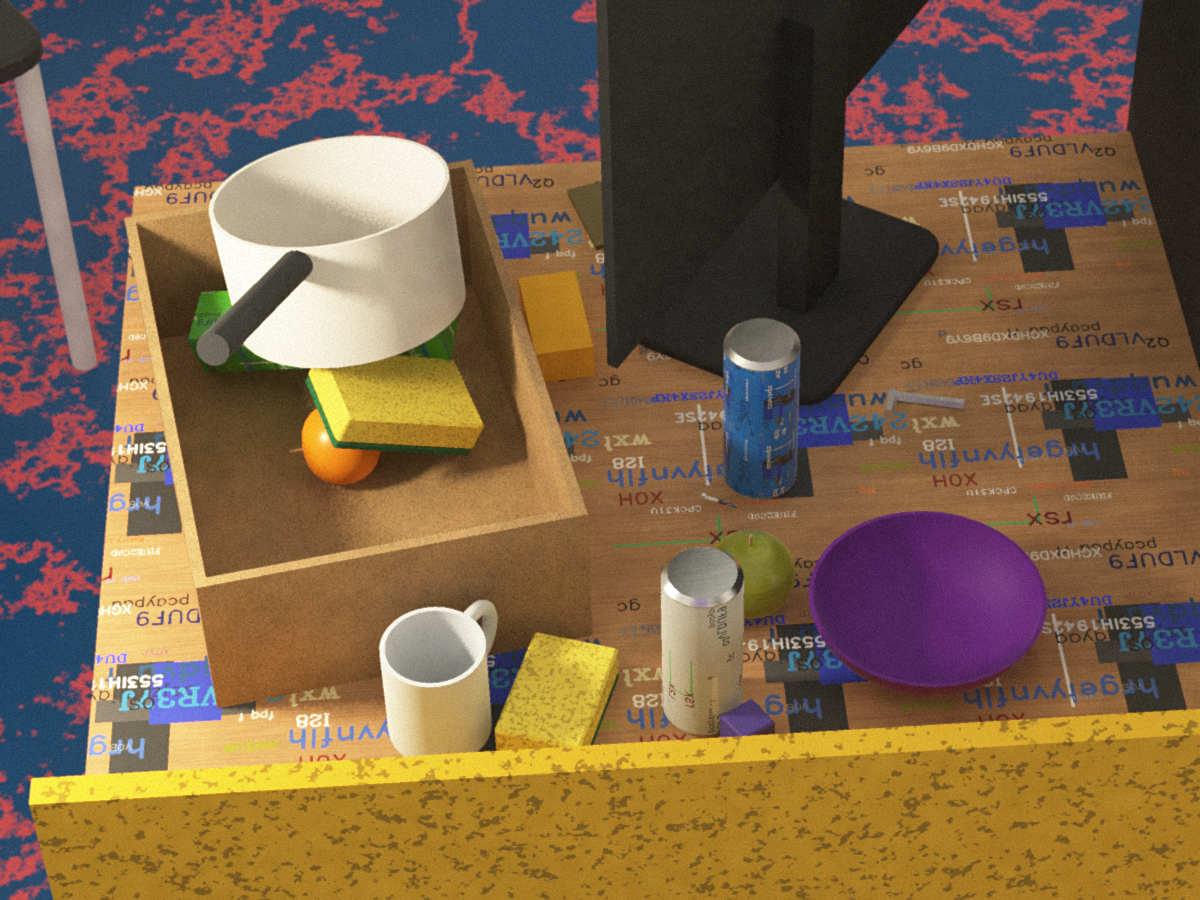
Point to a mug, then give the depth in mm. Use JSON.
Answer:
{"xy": [438, 679], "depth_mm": 2021}

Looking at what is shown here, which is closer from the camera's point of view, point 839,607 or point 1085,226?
point 839,607

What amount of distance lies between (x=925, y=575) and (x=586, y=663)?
0.828 ft

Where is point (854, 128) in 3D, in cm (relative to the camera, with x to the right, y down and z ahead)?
(31.6, -40.0, 373.0)

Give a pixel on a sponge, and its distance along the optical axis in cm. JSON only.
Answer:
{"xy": [397, 406], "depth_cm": 210.9}

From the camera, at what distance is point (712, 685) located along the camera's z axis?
6.413ft

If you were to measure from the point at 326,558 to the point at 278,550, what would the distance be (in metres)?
0.174

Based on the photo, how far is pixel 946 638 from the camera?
2.045m

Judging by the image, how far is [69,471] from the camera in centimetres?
333.7

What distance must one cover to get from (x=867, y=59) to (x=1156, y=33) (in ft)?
0.760

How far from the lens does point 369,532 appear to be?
6.989 feet

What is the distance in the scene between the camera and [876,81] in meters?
3.795

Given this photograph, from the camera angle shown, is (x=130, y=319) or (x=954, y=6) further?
(x=954, y=6)

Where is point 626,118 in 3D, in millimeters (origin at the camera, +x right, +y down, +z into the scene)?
(17, -213, 1923)

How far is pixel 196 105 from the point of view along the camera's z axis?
379.5cm

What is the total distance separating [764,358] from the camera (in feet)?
6.747

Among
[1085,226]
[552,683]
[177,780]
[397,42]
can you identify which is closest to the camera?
[177,780]

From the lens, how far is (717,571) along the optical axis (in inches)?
75.47

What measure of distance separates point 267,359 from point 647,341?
311 millimetres
